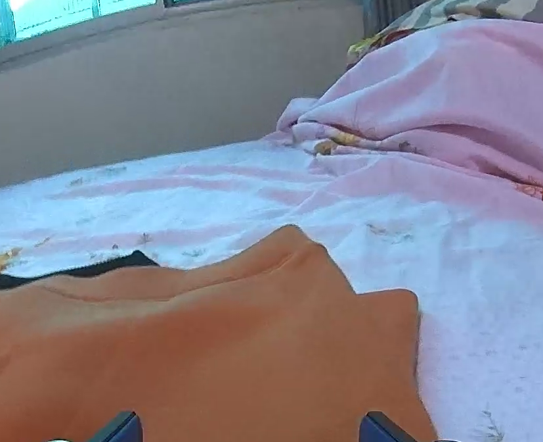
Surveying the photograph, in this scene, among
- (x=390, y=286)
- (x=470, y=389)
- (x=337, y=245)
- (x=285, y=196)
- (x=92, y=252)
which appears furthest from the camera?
(x=285, y=196)

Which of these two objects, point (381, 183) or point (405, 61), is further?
point (405, 61)

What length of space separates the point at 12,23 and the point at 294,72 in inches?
46.14

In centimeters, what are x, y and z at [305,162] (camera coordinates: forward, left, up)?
(72.8, -5.1, 8.7)

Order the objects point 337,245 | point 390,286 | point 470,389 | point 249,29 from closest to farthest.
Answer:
1. point 470,389
2. point 390,286
3. point 337,245
4. point 249,29

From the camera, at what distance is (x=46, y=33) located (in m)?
1.633

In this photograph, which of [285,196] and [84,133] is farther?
[84,133]

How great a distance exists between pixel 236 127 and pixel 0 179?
38.01 inches

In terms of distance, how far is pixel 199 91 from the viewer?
167.6 cm

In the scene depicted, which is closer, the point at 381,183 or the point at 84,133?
the point at 381,183

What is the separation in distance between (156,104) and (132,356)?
1.576m

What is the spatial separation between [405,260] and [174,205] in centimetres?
33.7

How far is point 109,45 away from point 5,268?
1.372 m

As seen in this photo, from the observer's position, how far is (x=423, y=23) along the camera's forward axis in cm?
76.1

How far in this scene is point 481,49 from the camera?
0.504 metres

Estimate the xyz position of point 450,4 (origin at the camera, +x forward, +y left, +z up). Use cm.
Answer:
(73.3, -29.9, 37.6)

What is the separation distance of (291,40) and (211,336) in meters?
1.550

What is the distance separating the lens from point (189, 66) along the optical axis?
5.433 feet

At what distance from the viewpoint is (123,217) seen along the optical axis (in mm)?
588

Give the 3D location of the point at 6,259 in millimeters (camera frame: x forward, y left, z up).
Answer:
(517, 313, -36)

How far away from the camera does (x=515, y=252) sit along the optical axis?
1.156ft

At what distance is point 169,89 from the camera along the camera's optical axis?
5.494 feet

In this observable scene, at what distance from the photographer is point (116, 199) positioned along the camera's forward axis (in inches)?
27.28
